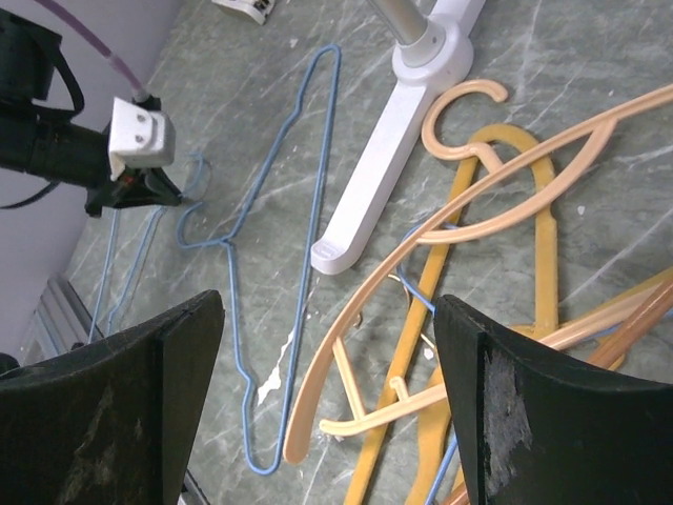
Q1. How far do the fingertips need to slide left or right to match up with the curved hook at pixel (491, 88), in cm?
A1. 10.7 cm right

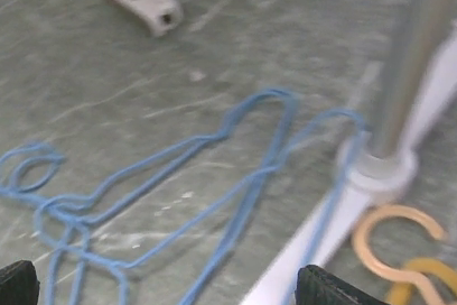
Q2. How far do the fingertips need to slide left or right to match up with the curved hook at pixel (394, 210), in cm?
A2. 16.8 cm right

